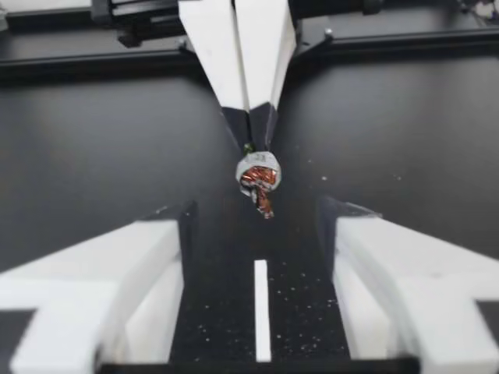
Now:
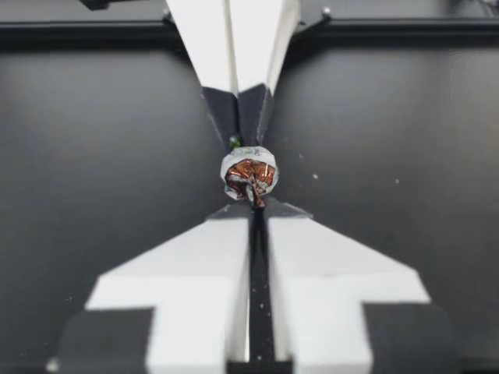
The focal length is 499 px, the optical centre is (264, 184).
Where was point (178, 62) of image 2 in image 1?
[196, 87]
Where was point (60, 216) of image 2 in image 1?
[94, 224]
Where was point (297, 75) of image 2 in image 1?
[304, 90]
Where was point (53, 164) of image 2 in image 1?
[86, 179]
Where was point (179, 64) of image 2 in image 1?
[196, 88]
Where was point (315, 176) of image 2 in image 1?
[324, 178]
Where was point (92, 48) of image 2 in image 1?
[116, 78]
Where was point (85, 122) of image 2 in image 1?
[112, 142]
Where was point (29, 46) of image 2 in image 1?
[59, 79]
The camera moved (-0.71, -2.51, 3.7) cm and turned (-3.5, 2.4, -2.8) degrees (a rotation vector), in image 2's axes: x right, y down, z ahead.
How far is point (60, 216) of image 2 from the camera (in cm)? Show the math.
Same point in image 1: (94, 224)
Lens distortion: small
Without the rotation = (94, 224) rotated by (3.5, -2.4, 2.8) degrees = (70, 185)
Shift in y = 185 - 216 = -31 px
Pixels from centre = 185 - 184 = 1 px
Depth = (focal length × move down - pixels from centre × move ahead) / shift = (499 × (-2.51) - 1 × 3.7) / (-31) = (-1252.49 - 3.7) / (-31) = -1256.19 / (-31) = 40.5 cm
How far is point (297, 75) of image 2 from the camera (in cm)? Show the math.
Same point in image 1: (304, 90)
Lens distortion: small
Without the rotation = (304, 90) rotated by (3.5, -2.4, 2.8) degrees = (289, 60)
Shift in y = 60 - 75 = -15 px
Pixels from centre = 60 - 184 = -124 px
Depth = (focal length × move down - pixels from centre × move ahead) / shift = (499 × (-2.51) - (-124) × 3.7) / (-15) = (-1252.49 - (-458.8)) / (-15) = -793.69 / (-15) = 52.9 cm
